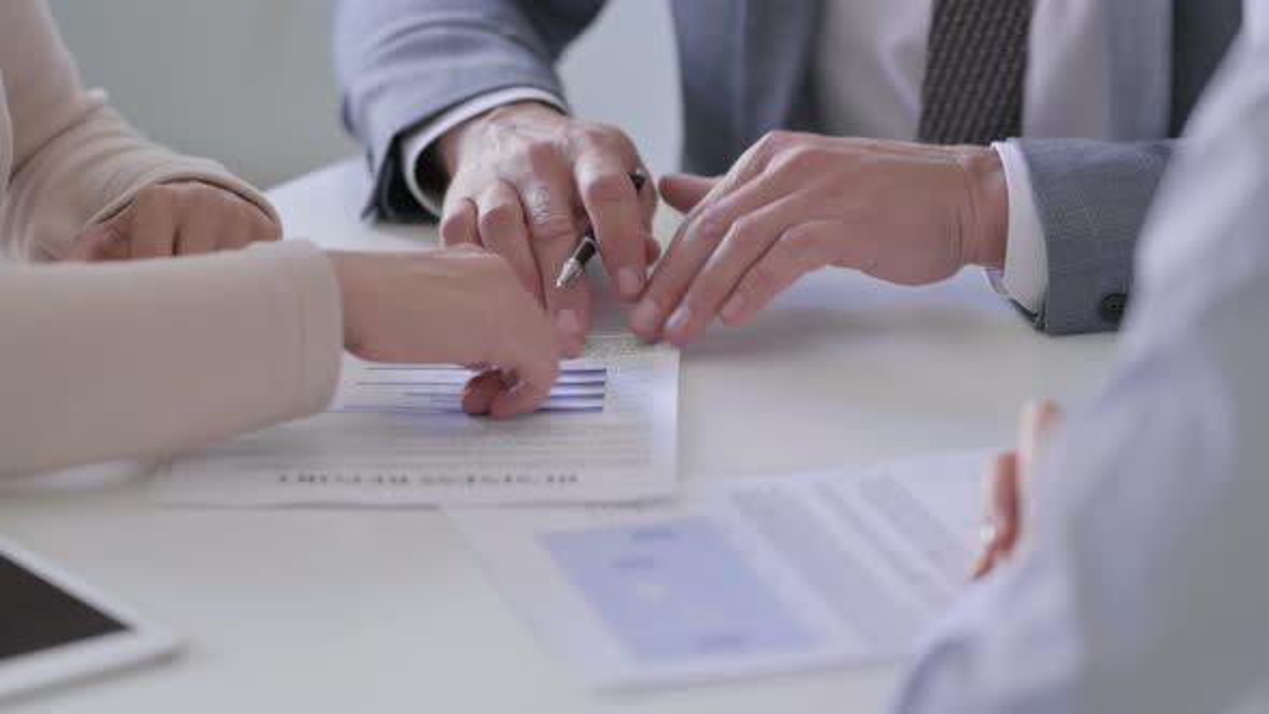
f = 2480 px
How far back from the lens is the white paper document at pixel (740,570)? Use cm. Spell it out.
one hundred twenty-five centimetres

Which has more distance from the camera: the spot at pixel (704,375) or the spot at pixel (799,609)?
the spot at pixel (704,375)

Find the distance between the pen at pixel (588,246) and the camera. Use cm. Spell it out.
one hundred sixty-four centimetres

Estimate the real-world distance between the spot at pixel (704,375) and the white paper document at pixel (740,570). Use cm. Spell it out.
twenty-nine centimetres

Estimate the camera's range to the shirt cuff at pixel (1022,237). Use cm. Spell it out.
one hundred sixty-two centimetres

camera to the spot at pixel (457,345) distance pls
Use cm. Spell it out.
one hundred forty-three centimetres

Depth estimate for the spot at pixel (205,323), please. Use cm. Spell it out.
one hundred thirty-five centimetres

